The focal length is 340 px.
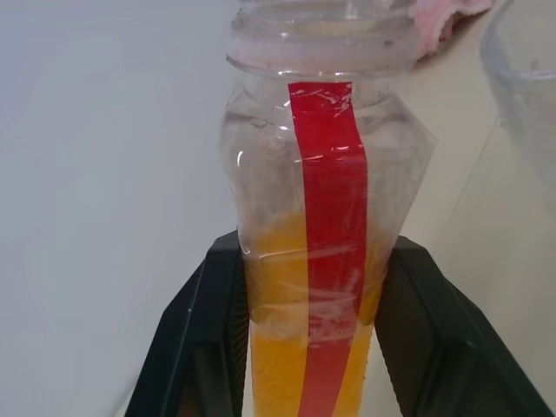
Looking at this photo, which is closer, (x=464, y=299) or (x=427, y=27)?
(x=464, y=299)

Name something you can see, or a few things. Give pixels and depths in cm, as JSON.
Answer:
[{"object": "orange drink", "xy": [287, 347], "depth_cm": 8.0}]

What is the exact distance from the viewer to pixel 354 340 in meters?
0.079

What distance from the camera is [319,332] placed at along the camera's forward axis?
7.6cm

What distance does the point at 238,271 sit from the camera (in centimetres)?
6.9

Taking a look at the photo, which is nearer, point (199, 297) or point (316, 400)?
point (199, 297)

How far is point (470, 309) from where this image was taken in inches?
2.54

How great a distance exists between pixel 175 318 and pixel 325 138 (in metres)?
0.043

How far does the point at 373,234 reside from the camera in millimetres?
69

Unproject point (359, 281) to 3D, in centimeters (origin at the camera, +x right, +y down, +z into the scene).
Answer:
(1.7, 1.5, 7.2)

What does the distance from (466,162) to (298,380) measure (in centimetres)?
28.9

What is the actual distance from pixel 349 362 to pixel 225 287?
40 millimetres

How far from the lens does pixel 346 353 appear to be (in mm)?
81

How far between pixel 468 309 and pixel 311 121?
0.046m

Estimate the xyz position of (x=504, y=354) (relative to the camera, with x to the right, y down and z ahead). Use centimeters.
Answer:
(4.1, 2.7, 6.2)

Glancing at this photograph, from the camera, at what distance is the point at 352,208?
0.064 meters

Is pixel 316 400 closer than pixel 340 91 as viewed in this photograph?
No

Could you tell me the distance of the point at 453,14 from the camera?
1.404 ft
